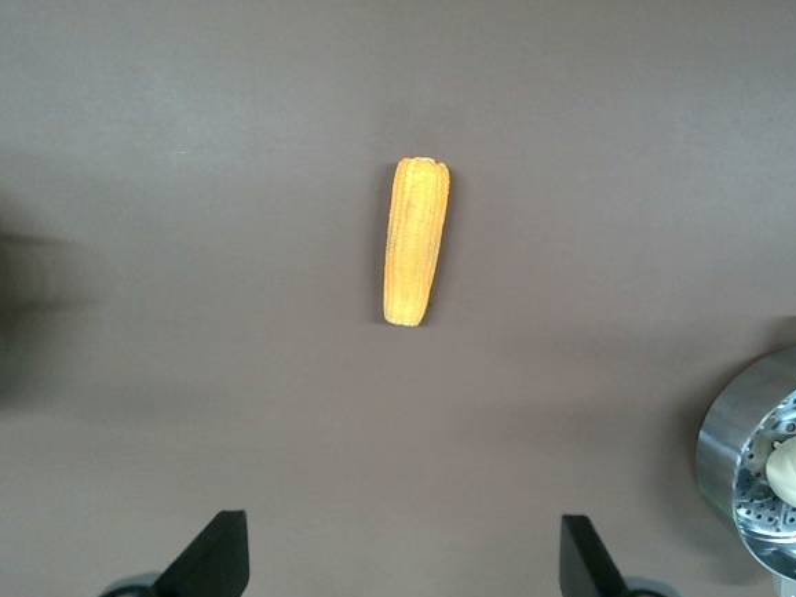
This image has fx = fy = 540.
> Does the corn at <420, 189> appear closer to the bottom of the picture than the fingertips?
No
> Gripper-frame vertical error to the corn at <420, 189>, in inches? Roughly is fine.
6 in up
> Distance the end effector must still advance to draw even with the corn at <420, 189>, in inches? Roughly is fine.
About 13 in
